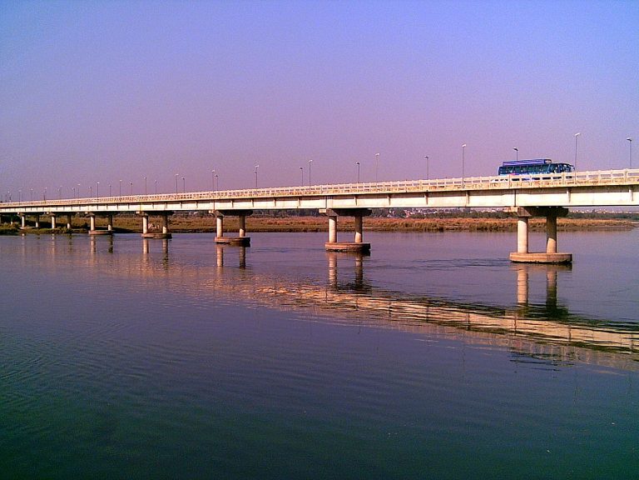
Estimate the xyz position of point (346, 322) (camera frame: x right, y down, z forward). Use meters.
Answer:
(1.29, 3.95, 32.06)

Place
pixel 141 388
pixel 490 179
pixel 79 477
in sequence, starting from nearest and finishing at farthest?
pixel 79 477, pixel 141 388, pixel 490 179

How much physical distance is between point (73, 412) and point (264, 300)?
23.2m

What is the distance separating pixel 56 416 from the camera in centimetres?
1742

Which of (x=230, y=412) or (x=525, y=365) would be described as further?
(x=525, y=365)

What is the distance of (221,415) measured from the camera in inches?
688

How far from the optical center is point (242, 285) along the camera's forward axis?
49.1 m

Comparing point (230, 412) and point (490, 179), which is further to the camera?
point (490, 179)

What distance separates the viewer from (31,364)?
23094 millimetres

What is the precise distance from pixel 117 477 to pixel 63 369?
31.8 feet

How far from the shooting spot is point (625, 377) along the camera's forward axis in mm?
21531

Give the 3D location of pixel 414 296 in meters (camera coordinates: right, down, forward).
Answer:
(6.05, 3.57, 42.72)

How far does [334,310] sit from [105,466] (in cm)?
2274

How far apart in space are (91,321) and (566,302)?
87.0 feet

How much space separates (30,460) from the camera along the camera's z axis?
1466 centimetres

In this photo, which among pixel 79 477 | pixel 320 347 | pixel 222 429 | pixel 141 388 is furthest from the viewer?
pixel 320 347

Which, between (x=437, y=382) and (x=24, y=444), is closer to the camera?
(x=24, y=444)

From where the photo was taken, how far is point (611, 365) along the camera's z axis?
75.9ft

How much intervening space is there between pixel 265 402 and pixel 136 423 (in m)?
3.54

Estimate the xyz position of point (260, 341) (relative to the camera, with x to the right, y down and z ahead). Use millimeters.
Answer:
(-2367, 4078, 27141)

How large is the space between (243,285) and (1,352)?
25.1 metres

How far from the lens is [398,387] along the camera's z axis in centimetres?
2020

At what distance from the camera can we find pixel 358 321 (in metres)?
32.6
